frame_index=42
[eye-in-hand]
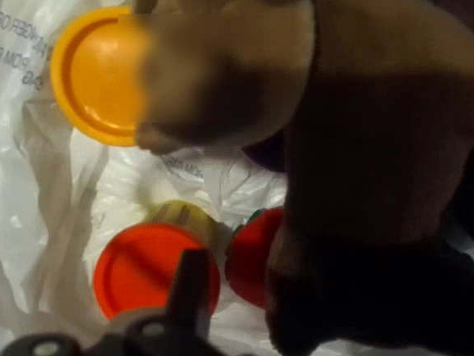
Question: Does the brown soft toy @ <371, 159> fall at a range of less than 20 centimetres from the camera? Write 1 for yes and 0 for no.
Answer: 1

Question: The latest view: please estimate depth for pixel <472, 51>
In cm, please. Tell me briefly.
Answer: 14.4 centimetres, roughly.

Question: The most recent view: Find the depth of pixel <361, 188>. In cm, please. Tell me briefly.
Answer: Maybe 14.9 centimetres.

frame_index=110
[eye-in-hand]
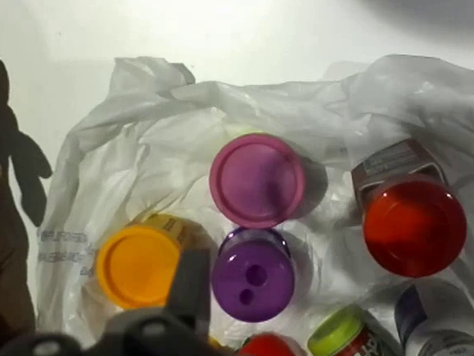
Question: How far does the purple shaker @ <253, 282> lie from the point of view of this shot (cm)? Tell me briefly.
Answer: 32.0 centimetres, roughly.

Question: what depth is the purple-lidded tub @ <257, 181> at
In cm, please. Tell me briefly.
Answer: Depth: 31.6 centimetres.

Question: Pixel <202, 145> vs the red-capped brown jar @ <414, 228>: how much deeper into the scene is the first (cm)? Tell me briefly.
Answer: Close to 9.9 centimetres.

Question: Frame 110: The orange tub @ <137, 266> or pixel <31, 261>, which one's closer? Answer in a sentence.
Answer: The closer one is the orange tub @ <137, 266>.

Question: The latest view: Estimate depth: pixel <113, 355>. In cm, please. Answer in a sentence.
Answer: That's 11.4 centimetres.

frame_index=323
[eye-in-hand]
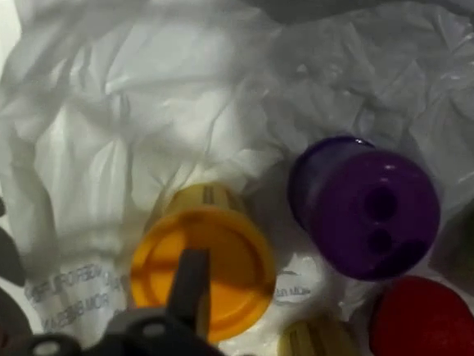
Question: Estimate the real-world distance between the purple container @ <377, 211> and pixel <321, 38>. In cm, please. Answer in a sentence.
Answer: It's about 7.6 centimetres.

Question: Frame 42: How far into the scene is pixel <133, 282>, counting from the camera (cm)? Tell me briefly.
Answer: Close to 24.6 centimetres.

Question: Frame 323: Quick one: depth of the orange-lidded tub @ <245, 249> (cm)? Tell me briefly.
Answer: Roughly 21.0 centimetres.

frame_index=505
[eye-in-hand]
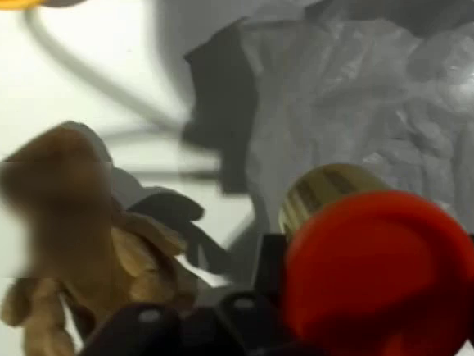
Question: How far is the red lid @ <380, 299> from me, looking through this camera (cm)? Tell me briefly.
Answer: Roughly 14.6 centimetres from the viewpoint.

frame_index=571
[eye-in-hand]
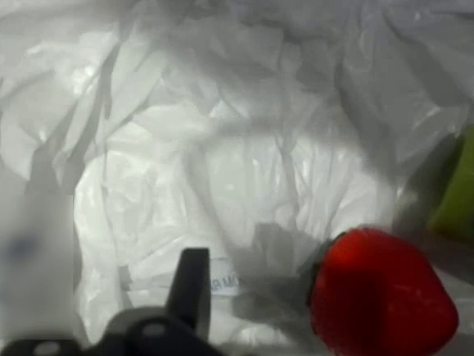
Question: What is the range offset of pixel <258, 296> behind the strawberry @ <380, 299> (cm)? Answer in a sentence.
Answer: Depth difference is 3.6 centimetres.

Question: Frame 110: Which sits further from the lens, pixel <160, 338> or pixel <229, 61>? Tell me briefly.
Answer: pixel <229, 61>

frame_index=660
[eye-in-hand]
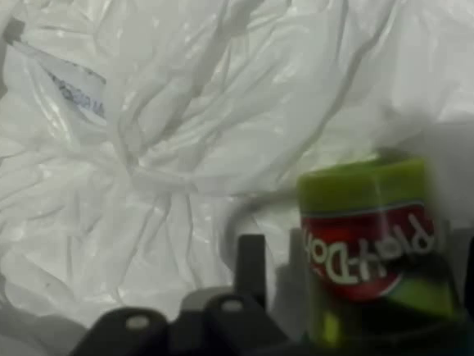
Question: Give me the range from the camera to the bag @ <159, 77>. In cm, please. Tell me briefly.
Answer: Maybe 19.1 centimetres.

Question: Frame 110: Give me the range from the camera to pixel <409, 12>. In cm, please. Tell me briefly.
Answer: 33.8 centimetres.

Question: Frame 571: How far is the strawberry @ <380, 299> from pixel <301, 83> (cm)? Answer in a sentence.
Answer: That's roughly 7.7 centimetres.

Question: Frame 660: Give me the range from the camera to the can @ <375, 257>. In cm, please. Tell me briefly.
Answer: 15.2 centimetres.

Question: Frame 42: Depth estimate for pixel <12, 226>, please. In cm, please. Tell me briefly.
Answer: 24.7 centimetres from the camera.

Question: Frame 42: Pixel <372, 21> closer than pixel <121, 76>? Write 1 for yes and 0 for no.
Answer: 1

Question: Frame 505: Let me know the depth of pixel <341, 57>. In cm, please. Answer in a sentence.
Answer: Pixel <341, 57> sits about 27.3 centimetres away.

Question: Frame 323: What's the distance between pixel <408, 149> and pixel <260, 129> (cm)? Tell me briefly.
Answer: Roughly 6.3 centimetres in a straight line.

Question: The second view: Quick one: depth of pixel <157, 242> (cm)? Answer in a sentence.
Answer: Its depth is about 33.4 centimetres.

